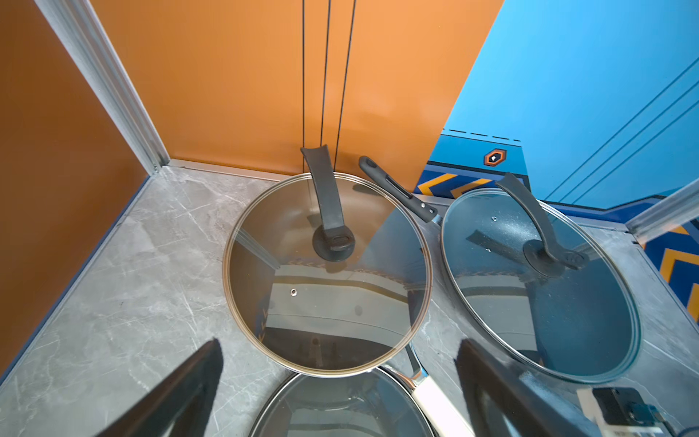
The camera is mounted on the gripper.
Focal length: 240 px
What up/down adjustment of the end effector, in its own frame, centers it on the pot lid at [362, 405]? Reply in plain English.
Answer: 28.5cm down in the tool frame.
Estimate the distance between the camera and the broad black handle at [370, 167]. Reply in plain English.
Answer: It's 44.2cm away.
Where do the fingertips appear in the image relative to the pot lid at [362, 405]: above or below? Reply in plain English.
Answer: In the image, the fingertips are above the pot lid at [362, 405].
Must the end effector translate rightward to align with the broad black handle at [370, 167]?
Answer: yes
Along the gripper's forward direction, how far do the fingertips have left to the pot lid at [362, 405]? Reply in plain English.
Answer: Approx. 12.7cm.
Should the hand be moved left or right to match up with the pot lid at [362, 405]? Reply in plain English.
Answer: Right, as far as I can tell.
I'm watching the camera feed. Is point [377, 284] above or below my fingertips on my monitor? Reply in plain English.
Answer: In the photo, point [377, 284] is above the fingertips.
